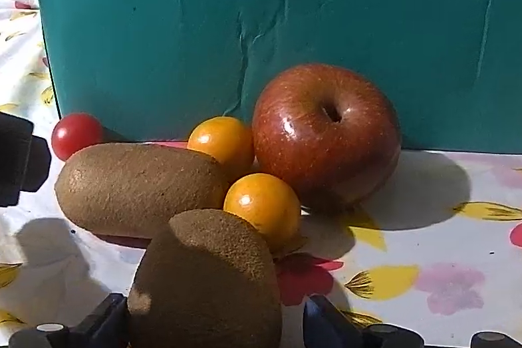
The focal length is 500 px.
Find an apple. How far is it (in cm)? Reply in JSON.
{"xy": [324, 126], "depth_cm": 19.4}
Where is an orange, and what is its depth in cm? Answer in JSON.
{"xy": [261, 198], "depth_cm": 18.9}
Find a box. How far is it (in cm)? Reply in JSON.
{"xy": [168, 18], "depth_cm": 23.0}
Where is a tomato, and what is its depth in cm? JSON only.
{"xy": [76, 132], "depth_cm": 25.4}
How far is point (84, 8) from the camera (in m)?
0.232
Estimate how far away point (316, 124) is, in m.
0.195
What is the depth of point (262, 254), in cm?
14.6
